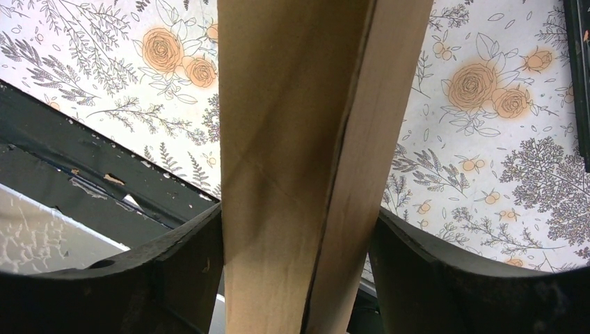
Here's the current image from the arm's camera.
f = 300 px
From the viewpoint of this photo, the surface at [170, 252] is 83 mm away.
Judging by eye, the surface at [523, 149] is 289 mm from the camera.
The surface at [305, 311] lies at a distance from the surface at [269, 34] of about 99 mm.
Between the surface at [122, 259] and the surface at [305, 311], the lens is nearest to the surface at [122, 259].
Going straight from the surface at [122, 259] to the surface at [523, 149] covers 342 mm.
